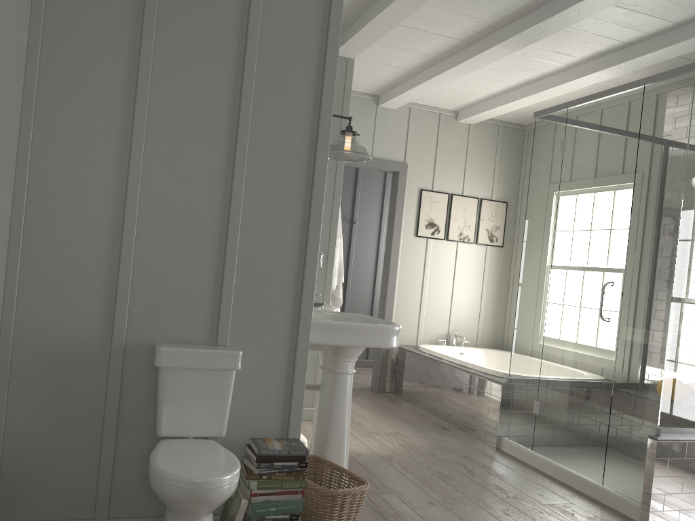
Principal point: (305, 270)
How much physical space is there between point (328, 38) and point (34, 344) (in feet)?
5.51

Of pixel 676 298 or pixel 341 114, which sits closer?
pixel 676 298

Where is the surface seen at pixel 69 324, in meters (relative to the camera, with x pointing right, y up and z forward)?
(-0.88, -0.20, 2.24)

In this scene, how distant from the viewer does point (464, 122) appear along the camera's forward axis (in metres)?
5.88

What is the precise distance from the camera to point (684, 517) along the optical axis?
3062mm

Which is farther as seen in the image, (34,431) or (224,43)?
(224,43)

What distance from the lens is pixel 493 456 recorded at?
13.0ft

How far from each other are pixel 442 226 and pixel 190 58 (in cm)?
397

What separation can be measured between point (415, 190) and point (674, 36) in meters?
2.53

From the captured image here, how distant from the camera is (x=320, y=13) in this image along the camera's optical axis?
250 cm

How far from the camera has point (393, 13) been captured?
3.57 metres

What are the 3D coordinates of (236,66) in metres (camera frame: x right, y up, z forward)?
(-0.27, 0.81, 2.40)

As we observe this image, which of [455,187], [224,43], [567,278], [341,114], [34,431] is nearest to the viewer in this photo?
[34,431]

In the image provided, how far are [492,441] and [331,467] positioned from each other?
182 cm

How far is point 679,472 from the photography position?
9.97 feet

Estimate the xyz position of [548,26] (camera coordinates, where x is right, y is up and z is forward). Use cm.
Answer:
(144, 144, 354)

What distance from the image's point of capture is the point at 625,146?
11.2 ft

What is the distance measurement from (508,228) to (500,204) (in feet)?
0.88

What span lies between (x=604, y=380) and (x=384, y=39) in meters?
2.66

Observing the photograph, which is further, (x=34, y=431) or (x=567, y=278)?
(x=567, y=278)

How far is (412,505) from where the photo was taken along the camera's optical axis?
300 cm

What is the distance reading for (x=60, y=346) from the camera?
87.9 inches

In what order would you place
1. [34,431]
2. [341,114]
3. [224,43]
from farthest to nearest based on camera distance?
[341,114] → [224,43] → [34,431]
